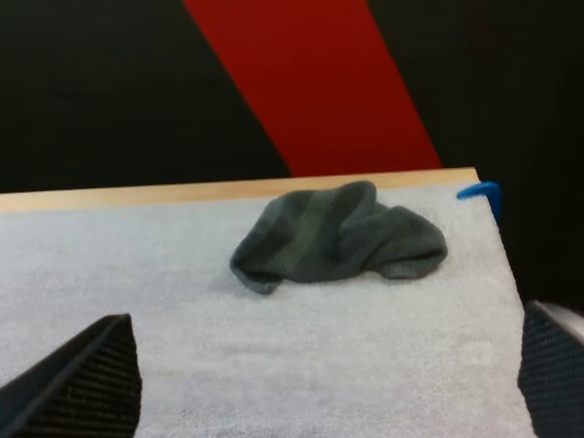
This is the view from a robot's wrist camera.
Query: longest dimension the towel located at [311, 234]
Reply in plain English.
Result: From one end to the other, the towel located at [311, 234] is roughly 0.223 m.
Query: Tell me the distance from the viewpoint to the towel located at [311, 234]. Reply in plain English.
Result: From the lens, the towel located at [311, 234] is about 0.652 m away.
